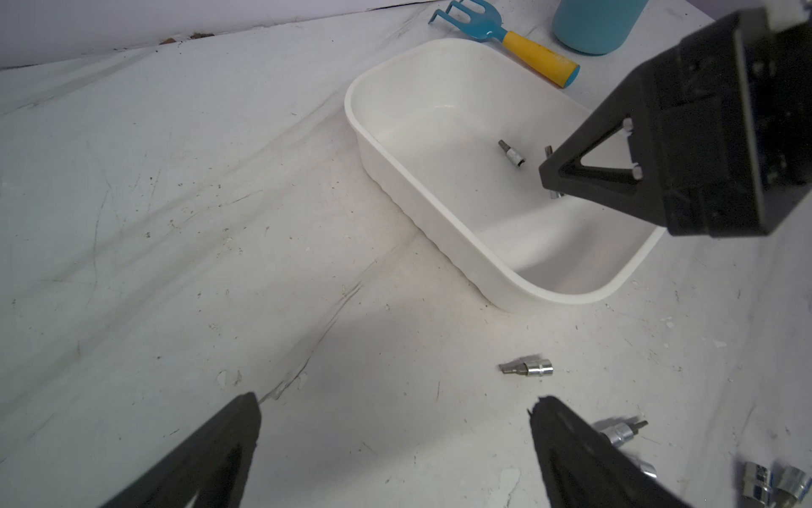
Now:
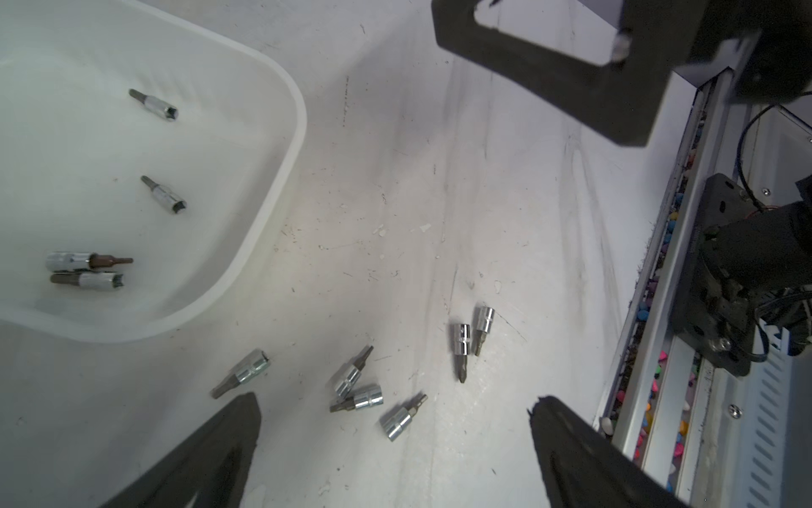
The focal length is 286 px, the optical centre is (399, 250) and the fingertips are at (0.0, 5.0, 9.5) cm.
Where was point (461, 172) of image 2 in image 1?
[772, 312]
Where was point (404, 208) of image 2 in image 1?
[698, 315]
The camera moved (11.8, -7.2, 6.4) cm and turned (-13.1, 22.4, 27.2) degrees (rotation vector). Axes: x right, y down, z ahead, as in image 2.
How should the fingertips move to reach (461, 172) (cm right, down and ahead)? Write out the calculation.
In image 1: (772, 312)
Lens distortion: small
Corrected for the turn = (772, 312) rotated by (13.1, -22.4, -27.2) degrees = (553, 132)
Disparity in x = 553 - 461 = 92 px
Pixels from centre = 553 - 399 = 154 px
Depth = (focal length * move right - pixels from centre * move ahead) / disparity = (286 * 11.8 - 154 * 6.4) / 92 = (3374.8 - 985.6) / 92 = 2389.2 / 92 = 26.0 cm
Right of the camera: about 5.7 cm
Down from the camera: about -6.6 cm
From the fingertips = (right, down, depth) - fingertips = (5.7, -6.6, 26.0) - (0.0, 5.0, 9.5) = (5.7, -11.6, 16.5) cm
Would closing now pinch that exact spot? no
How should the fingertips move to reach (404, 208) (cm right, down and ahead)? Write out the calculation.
In image 1: (698, 315)
Lens distortion: small
Corrected for the turn = (698, 315) rotated by (13.1, -22.4, -27.2) degrees = (516, 154)
Disparity in x = 516 - 404 = 112 px
Pixels from centre = 516 - 399 = 117 px
Depth = (focal length * move right - pixels from centre * move ahead) / disparity = (286 * 11.8 - 117 * 6.4) / 112 = (3374.8 - 748.8) / 112 = 2626 / 112 = 23.4 cm
Right of the camera: about 0.5 cm
Down from the camera: about -3.2 cm
From the fingertips = (right, down, depth) - fingertips = (0.5, -3.2, 23.4) - (0.0, 5.0, 9.5) = (0.5, -8.2, 13.9) cm
Would closing now pinch that exact spot? no
